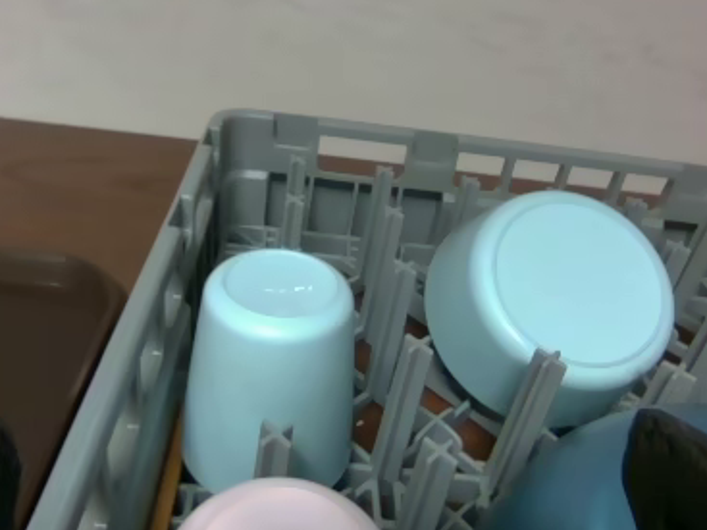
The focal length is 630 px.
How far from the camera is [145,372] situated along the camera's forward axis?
0.767ft

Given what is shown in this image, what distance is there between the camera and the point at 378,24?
55.2cm

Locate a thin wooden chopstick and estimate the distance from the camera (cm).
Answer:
(172, 475), 25.8 cm

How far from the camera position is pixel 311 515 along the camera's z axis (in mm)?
157

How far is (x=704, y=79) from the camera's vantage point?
59.4 centimetres

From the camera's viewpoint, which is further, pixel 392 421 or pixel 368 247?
pixel 368 247

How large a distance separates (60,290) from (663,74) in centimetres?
54.8

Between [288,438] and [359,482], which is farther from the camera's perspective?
[359,482]

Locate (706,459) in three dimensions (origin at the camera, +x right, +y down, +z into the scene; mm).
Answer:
(44, 24, 82)

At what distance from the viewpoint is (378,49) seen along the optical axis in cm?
56.3

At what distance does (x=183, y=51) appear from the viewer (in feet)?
1.817

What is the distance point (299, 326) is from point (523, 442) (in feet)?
0.379

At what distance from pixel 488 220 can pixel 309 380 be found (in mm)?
130

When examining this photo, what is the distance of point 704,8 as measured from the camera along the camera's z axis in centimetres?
56.1

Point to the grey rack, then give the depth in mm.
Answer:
(130, 378), 207 mm

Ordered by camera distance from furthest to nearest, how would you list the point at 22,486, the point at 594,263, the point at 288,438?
the point at 594,263, the point at 22,486, the point at 288,438

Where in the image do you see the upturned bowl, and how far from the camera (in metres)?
(553,301), 0.288 metres

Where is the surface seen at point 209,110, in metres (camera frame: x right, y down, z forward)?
(-0.139, -0.147, 0.584)

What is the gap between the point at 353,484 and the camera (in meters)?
0.280

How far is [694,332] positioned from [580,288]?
202mm
